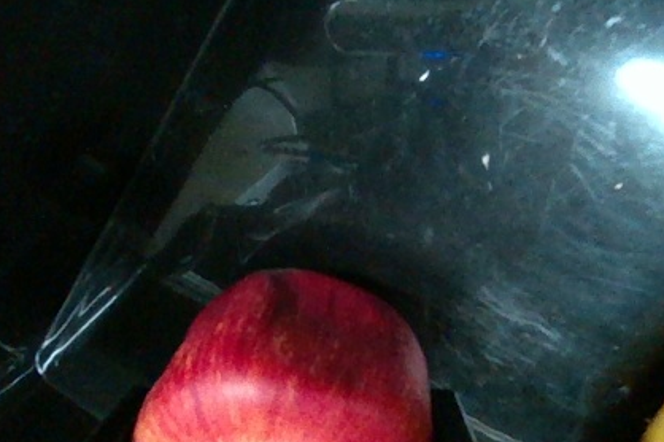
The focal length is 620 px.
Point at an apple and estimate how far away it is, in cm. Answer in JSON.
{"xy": [280, 430], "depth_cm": 11.9}
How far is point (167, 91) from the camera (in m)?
0.160
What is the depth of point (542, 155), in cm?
15.5
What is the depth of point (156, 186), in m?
0.175
